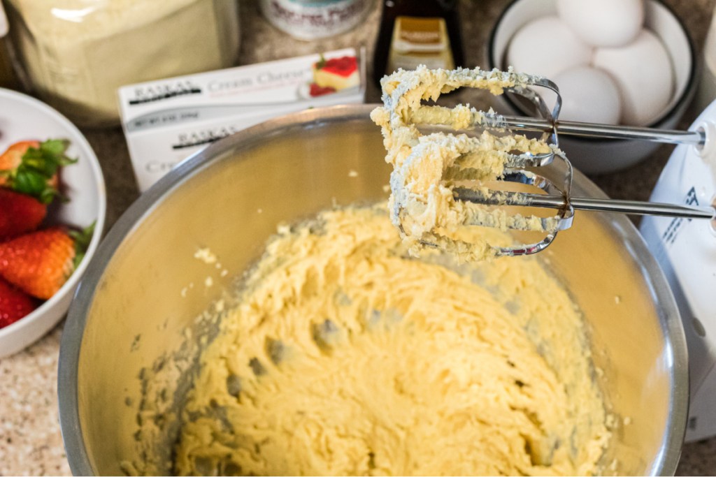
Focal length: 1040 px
Compute the depth of the brown bottle label at pixel <419, 44> in camera coordinates. Tell me briefly.
Answer: Around 577 mm.
how far is it the cream cheese box at pixel <228, 103> to the white egg at pixel <639, 77>
Tell me briefly.
Answer: Approximately 219 mm.
Check: the white egg at pixel <639, 77> nearer than 900 mm to camera? (Y/N)
Answer: Y
camera to the cream cheese box at pixel <228, 103> distance pls
Tell me briefly.
Answer: Depth: 550 mm.
What's the depth to the point at <414, 12>? Tell me briefly.
Answer: Depth: 578 mm.
